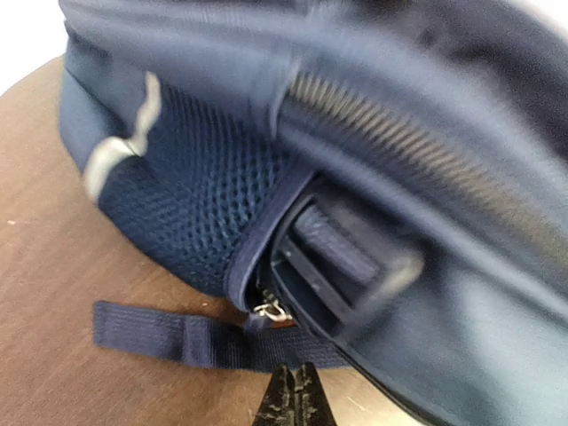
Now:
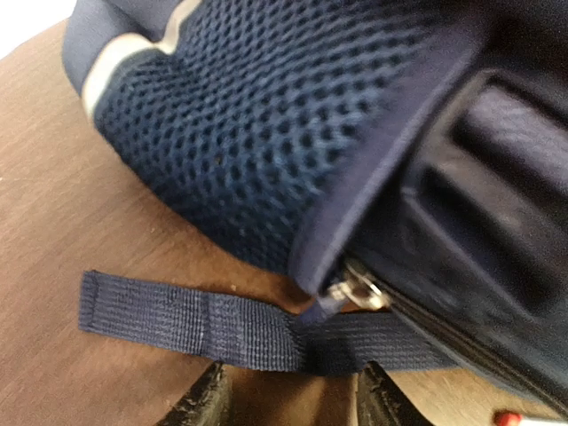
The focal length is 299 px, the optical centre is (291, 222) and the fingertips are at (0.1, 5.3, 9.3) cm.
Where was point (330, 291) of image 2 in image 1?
[256, 311]
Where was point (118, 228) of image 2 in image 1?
[115, 263]
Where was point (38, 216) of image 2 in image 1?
[51, 254]
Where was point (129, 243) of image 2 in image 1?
[125, 274]
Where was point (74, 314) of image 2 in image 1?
[88, 331]
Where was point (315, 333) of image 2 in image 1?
[264, 342]
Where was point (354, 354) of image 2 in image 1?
[296, 357]
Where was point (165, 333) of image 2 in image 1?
[156, 345]
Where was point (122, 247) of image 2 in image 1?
[121, 277]
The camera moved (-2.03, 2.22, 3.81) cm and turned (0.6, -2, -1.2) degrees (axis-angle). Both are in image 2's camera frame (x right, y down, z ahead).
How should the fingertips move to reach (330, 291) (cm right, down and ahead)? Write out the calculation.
Same point in image 1: (256, 311)
Lens distortion: small
Corrected for the turn = (256, 311) rotated by (-0.6, 2, 1.2) degrees = (265, 313)
Disparity in x = 265 - 330 = -65 px
Pixels from centre = 265 - 291 = -26 px
Depth = (focal length * move right - pixels from centre * move ahead) / disparity = (299 * (-2.03) - (-26) * 3.81) / (-65) = (-606.97 - (-99.06)) / (-65) = -507.91 / (-65) = 7.8 cm
Right of the camera = (x - centre x) * depth / focal length = (330 - 291) * 7.8 / 299 = 1.0 cm
Down from the camera = (y - centre y) * depth / focal length = (291 - 222) * 7.8 / 299 = 1.8 cm
Offset = (right, down, depth) - fingertips = (1.0, 1.8, 7.8) - (0.1, 5.3, 9.3) = (0.9, -3.5, -1.5) cm
Would closing now pinch that exact spot? no
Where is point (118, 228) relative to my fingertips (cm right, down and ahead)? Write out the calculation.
Same point in image 1: (115, 263)
Lens distortion: too large to triangulate
Estimated depth: about 11.9 cm
Right of the camera: about -7.8 cm
Down from the camera: about 0.3 cm
Offset = (right, down, depth) - fingertips = (-7.8, 0.3, 11.9) - (0.1, 5.3, 9.3) = (-7.9, -5.0, 2.6) cm
Would closing now pinch that exact spot? no
